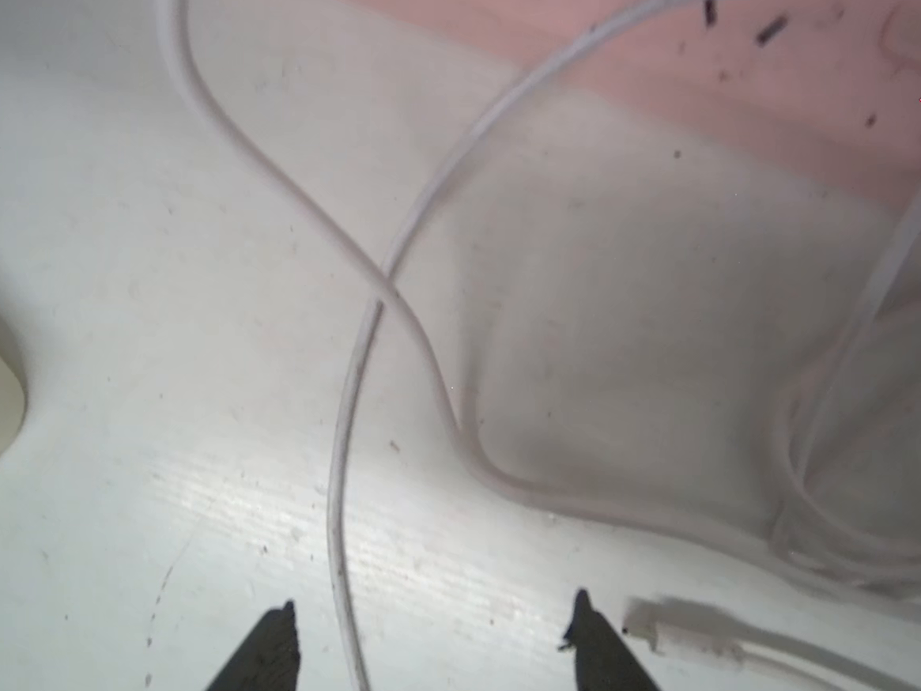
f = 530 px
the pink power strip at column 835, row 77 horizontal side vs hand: right
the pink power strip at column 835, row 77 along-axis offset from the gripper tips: 0.06 metres
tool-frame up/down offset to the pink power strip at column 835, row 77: up 0.08 metres
